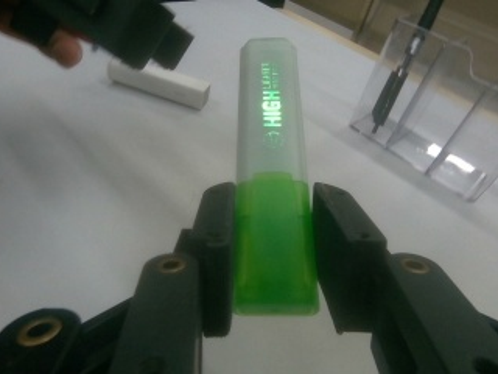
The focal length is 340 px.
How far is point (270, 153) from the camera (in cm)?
9.5
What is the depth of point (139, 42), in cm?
11.3
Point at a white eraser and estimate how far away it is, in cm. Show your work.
Position in the image: (185, 89)
Edges: (110, 64), (207, 97)
Size in pixels = √((207 − 110)² + (97 − 64)²) = 102 px
Actual size ≈ 8.9 cm
Depth = focal length × actual size / size in pixels = 340 × 8.9 / 102 = 29.7 cm
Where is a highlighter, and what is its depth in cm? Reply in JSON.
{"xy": [274, 282], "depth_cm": 7.9}
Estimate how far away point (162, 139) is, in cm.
26.2
